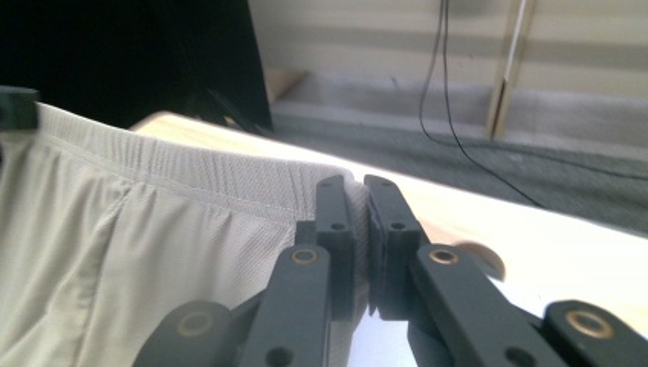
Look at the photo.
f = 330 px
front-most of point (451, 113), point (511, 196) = point (511, 196)
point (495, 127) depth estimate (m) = 1.38
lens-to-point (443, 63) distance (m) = 1.29
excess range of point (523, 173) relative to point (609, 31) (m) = 0.23
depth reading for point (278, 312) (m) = 0.05
